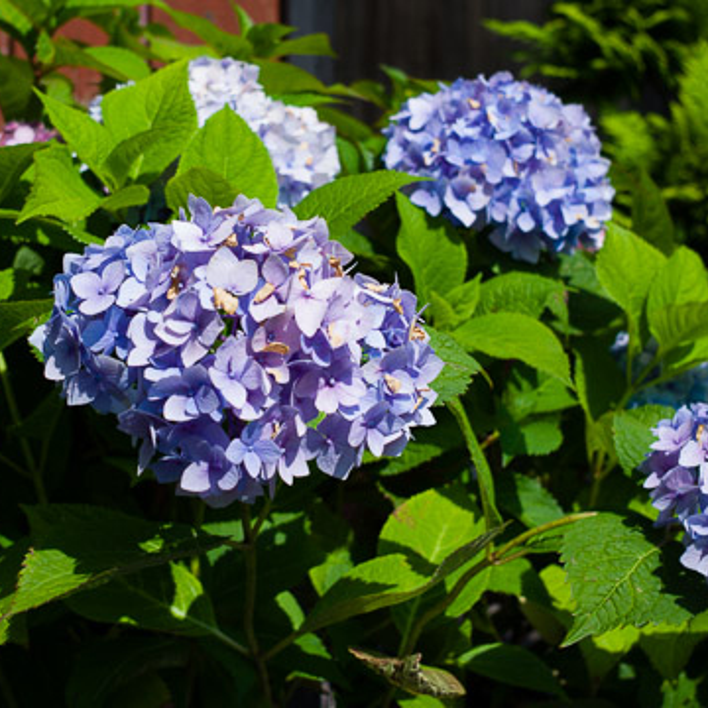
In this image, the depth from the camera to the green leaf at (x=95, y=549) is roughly 25.5 in.
